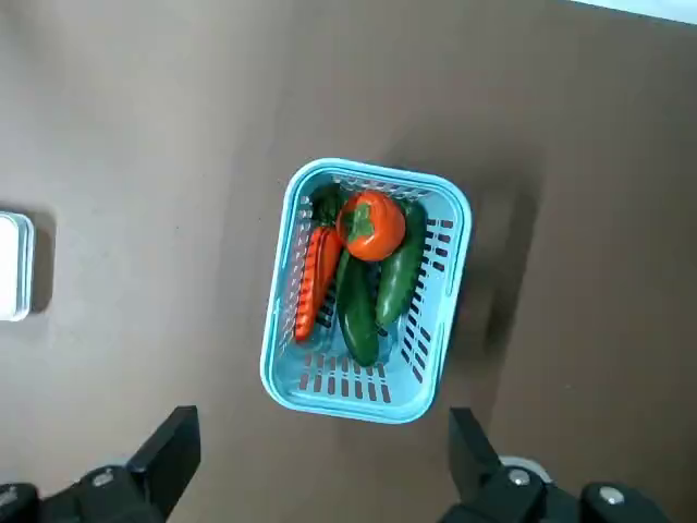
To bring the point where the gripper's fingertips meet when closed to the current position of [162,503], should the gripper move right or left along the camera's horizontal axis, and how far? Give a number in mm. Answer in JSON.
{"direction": "left", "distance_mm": 41}

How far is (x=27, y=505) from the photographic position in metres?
0.091

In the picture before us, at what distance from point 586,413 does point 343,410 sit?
0.416 metres

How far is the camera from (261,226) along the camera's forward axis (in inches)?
23.23

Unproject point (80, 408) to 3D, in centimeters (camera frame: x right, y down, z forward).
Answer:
(-39.8, 21.3, 61.6)

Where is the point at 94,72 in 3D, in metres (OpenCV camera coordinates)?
(-0.340, -0.254, 0.556)

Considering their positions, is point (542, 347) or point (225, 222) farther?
point (542, 347)

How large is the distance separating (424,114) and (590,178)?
0.255m

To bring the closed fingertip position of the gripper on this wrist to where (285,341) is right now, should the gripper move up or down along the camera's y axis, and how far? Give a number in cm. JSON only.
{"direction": "down", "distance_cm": 4.7}

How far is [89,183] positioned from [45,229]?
3.57 inches

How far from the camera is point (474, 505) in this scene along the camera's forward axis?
0.085 metres

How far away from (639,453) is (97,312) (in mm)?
846

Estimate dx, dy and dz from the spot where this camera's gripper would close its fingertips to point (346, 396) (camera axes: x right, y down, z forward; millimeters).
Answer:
(5, 103, 343)

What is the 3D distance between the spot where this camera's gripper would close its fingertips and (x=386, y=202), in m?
0.393

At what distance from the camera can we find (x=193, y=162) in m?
0.575

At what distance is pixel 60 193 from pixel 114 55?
0.201 meters

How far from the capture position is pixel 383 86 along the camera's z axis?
22.43 inches

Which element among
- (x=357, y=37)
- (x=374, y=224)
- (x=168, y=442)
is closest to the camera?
(x=168, y=442)

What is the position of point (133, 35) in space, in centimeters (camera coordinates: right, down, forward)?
(-28.6, -30.1, 55.2)

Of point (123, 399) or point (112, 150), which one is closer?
point (112, 150)

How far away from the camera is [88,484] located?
93 millimetres

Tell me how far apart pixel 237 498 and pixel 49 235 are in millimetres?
472

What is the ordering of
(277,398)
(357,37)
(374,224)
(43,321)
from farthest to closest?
(43,321) → (357,37) → (374,224) → (277,398)

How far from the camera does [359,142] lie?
57.9 centimetres

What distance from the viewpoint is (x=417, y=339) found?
1.762ft

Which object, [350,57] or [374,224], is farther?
[350,57]

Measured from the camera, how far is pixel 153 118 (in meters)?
0.566
